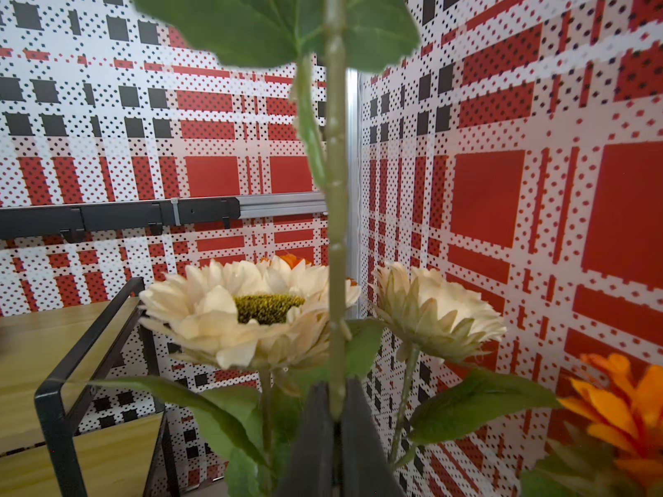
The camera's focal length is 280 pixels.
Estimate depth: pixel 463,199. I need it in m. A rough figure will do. 0.27 m
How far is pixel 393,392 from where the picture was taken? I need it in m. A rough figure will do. 0.43 m
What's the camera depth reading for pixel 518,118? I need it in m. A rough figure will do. 0.21 m
